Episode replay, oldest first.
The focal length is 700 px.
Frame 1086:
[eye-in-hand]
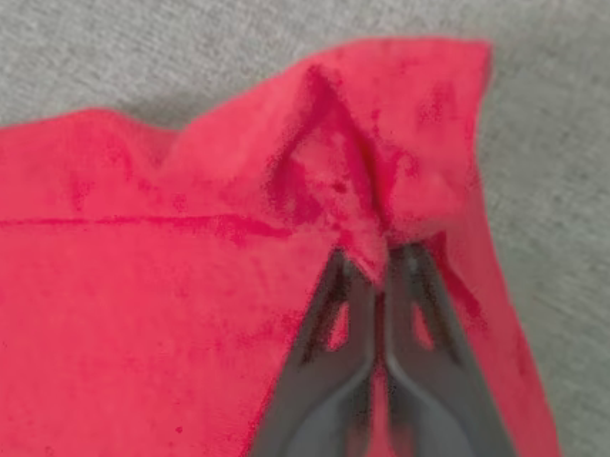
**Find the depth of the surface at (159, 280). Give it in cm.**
13.5 centimetres

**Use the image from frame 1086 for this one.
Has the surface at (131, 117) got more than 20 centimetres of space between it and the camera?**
No

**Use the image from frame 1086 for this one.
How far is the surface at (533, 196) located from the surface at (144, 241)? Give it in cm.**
7.4 centimetres

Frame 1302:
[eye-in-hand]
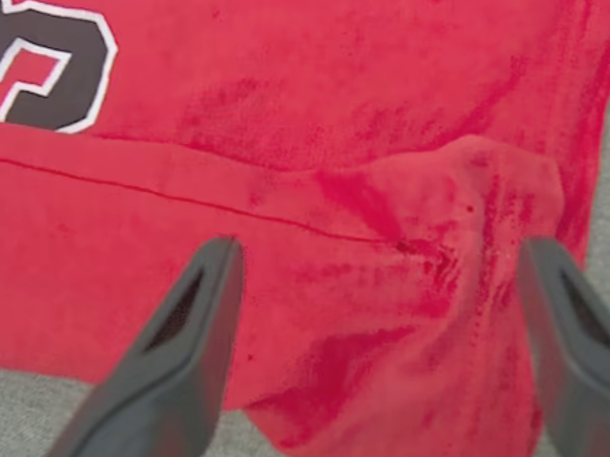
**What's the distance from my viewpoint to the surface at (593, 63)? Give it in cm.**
17.9 centimetres

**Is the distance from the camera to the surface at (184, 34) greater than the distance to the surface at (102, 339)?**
Yes

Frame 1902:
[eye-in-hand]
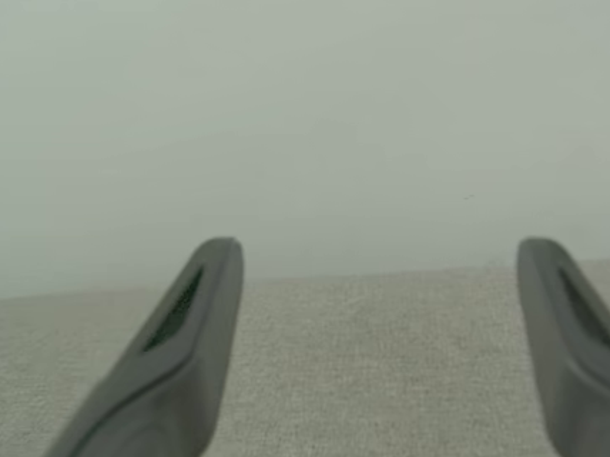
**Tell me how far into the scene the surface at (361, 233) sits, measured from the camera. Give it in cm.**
62.5 centimetres

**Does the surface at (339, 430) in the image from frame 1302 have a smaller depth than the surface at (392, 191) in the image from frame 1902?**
Yes

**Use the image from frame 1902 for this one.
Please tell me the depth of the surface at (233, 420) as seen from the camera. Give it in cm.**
33.4 centimetres

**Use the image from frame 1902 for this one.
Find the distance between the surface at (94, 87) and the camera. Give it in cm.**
61.2 centimetres

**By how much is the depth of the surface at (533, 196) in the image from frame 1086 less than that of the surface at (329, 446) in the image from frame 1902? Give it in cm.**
17.6 centimetres

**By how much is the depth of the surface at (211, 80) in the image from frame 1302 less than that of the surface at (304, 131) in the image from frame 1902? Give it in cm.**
39.2 centimetres

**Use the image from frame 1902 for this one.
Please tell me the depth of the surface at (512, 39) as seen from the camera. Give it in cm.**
53.7 centimetres

